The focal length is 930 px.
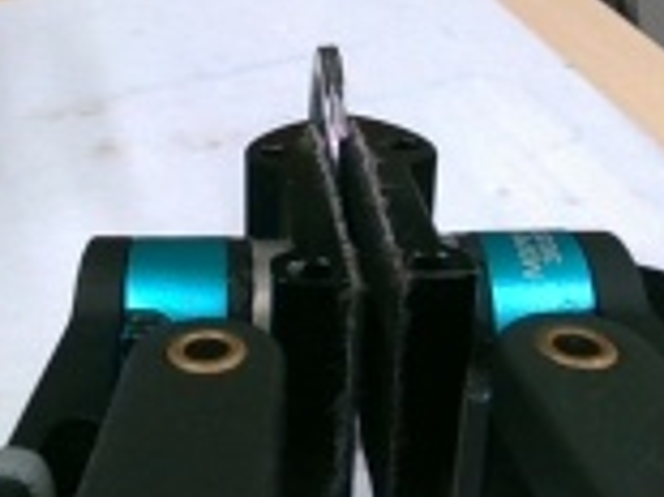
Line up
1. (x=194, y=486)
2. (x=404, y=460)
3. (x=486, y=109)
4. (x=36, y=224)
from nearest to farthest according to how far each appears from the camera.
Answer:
(x=194, y=486) → (x=404, y=460) → (x=36, y=224) → (x=486, y=109)

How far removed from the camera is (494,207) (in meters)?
0.446

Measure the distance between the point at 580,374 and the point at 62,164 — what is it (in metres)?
0.420

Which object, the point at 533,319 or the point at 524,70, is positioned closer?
the point at 533,319

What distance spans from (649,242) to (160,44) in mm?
288

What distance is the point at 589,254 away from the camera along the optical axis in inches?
3.49

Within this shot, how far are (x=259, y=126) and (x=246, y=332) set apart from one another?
0.419m

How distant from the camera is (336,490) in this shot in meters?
0.087

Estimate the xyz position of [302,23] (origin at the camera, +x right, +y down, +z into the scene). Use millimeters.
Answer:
(-19, -138, 562)

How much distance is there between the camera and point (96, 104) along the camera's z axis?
0.493 metres

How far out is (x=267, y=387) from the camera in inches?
2.62

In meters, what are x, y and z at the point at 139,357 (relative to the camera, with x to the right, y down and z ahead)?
(-0.014, 0.008, 0.069)

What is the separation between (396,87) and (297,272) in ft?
1.451

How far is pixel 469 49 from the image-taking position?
0.546 m

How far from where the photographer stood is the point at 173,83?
1.671 feet

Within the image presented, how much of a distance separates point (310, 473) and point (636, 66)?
53.3 centimetres

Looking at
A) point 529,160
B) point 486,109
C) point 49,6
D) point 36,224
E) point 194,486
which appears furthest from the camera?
point 49,6

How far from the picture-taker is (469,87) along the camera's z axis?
0.517 metres

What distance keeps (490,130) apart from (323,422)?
0.420 m

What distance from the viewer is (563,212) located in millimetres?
446

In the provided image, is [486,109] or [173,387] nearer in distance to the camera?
[173,387]

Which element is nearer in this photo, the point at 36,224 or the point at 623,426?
the point at 623,426

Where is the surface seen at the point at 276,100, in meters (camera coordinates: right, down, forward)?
(-0.031, -0.081, 0.502)
